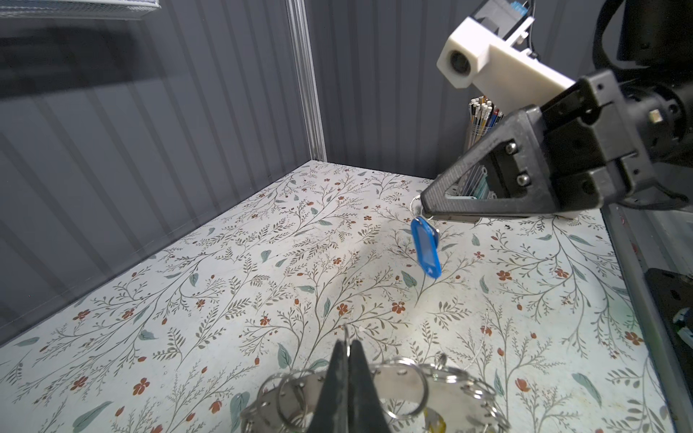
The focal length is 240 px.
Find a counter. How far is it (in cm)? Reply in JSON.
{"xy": [225, 262], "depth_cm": 43.4}
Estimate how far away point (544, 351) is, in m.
0.26
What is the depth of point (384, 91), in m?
0.62
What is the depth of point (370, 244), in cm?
43.4
